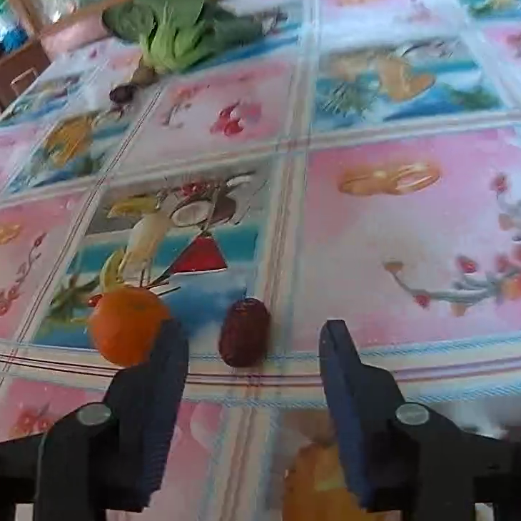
the small dark-brown wrinkled fruit located at [244, 337] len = 3 cm
estimated width of the small dark-brown wrinkled fruit located at [244, 337] = 2 cm
straight-line distance the orange located at [125, 321] to the small dark-brown wrinkled fruit located at [244, 337] = 5 cm
the small dark-brown wrinkled fruit located at [244, 337] camera range = 16 cm
